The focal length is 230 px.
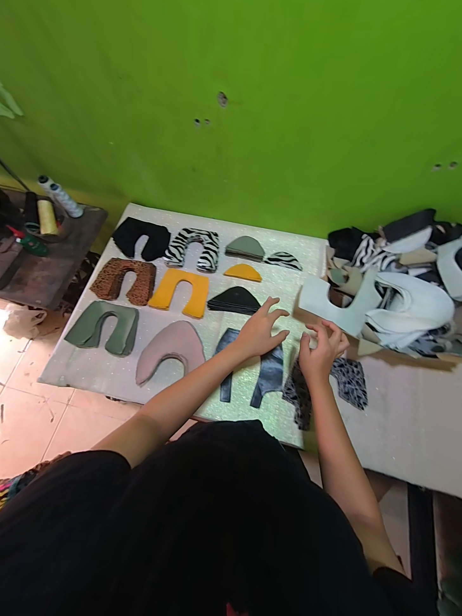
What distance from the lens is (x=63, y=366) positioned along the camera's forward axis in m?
0.603

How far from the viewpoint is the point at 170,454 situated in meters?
0.375

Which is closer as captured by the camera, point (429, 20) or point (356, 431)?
point (429, 20)

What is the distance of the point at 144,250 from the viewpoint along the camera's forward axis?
2.347ft

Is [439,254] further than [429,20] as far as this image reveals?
Yes

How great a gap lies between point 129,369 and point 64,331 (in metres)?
0.221

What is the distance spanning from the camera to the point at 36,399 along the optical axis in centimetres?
128.6

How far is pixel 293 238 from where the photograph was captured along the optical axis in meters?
0.747

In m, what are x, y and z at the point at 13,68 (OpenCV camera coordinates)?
(-0.501, -0.550, 0.520)

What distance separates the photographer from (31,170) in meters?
0.777

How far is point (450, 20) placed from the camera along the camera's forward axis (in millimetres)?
308

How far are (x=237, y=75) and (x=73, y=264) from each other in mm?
675

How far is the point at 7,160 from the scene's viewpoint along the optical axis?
0.753m

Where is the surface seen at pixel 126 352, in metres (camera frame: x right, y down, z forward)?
(-0.271, 0.116, 0.589)

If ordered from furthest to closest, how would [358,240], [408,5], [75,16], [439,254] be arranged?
1. [358,240]
2. [439,254]
3. [75,16]
4. [408,5]

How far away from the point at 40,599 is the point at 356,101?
812 mm

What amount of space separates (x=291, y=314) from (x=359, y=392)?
0.833ft

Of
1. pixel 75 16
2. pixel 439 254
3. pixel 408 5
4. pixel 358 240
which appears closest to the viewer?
pixel 408 5

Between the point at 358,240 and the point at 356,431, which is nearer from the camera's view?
the point at 356,431

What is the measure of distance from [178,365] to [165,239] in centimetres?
40.7

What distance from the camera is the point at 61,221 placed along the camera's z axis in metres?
0.754

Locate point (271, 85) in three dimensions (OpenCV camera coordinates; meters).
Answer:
(0.072, -0.402, 0.408)

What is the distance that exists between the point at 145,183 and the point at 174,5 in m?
0.424
